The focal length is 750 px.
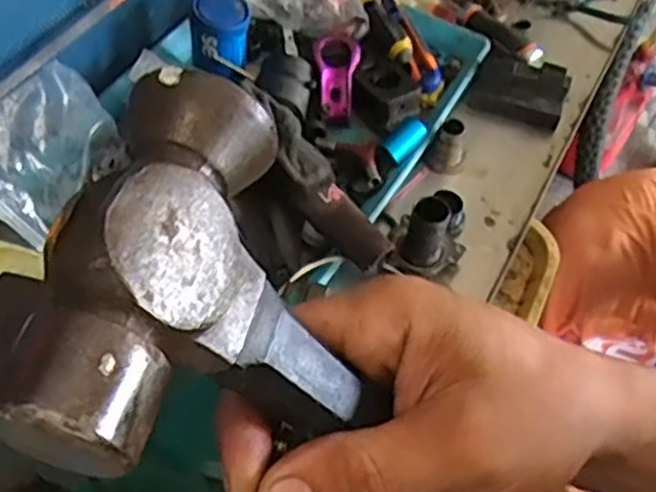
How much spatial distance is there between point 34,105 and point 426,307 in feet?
1.605

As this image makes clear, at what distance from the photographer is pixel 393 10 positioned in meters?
0.840

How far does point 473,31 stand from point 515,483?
70.9cm

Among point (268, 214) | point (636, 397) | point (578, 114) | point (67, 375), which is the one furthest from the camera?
point (578, 114)

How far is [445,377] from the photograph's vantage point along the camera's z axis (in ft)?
0.756

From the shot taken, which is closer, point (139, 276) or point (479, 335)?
point (139, 276)

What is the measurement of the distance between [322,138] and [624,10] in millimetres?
455

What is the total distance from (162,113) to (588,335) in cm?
90.4

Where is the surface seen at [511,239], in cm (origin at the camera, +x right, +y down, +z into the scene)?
(17.4, -0.6, 72.3)

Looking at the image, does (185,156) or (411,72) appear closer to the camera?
(185,156)

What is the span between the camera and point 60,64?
0.632 m

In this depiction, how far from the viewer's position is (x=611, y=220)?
33.20 inches

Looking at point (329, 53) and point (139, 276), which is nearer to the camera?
point (139, 276)

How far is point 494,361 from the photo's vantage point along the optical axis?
23.2cm

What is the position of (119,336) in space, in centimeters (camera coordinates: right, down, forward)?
(-4.5, 1.9, 16.0)

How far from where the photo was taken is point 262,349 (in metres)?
0.204

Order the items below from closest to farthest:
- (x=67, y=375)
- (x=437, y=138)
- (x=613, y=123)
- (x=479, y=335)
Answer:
(x=67, y=375), (x=479, y=335), (x=437, y=138), (x=613, y=123)

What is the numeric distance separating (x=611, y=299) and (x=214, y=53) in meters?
0.527

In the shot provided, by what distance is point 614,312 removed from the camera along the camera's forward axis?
3.080 ft

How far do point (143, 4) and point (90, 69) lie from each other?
10.8 cm

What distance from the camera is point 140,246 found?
170mm

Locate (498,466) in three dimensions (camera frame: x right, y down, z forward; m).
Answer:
(0.050, 0.064, 0.220)

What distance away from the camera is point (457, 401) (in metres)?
0.227
